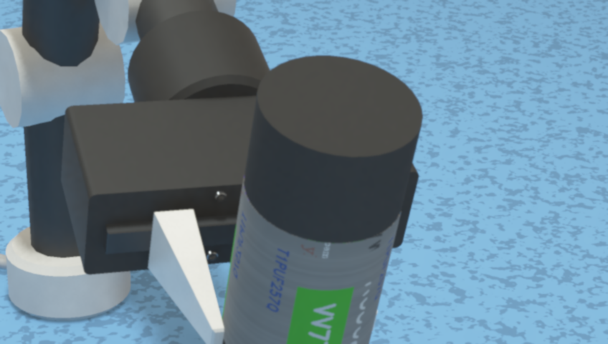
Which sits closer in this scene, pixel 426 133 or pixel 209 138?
pixel 209 138

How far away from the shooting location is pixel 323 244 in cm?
55.5

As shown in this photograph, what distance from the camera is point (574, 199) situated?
105.6 cm

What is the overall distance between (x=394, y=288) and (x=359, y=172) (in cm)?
40.8

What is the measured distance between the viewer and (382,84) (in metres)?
0.566

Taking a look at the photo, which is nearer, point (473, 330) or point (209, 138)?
point (209, 138)

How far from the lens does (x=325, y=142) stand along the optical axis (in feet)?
1.753

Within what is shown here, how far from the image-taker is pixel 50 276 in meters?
0.879

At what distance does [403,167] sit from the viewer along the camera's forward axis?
0.548m

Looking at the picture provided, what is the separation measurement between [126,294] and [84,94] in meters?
0.133

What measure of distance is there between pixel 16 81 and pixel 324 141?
345mm

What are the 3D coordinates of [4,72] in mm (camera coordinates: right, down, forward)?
(-165, -55, 855)

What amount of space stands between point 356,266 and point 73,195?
0.538 feet

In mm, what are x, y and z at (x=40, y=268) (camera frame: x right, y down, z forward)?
(-150, 55, 881)

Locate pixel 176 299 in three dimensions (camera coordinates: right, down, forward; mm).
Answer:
(-53, 53, 641)

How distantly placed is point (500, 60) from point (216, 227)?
691 millimetres

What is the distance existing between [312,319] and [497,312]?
351mm

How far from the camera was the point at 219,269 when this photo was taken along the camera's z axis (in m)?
0.955

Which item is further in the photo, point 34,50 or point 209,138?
point 34,50

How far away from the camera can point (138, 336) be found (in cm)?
87.9

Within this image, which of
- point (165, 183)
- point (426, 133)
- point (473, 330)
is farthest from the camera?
point (426, 133)

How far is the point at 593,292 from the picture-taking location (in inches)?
36.82

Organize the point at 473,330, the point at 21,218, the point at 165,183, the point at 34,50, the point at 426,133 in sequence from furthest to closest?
the point at 426,133, the point at 21,218, the point at 473,330, the point at 34,50, the point at 165,183
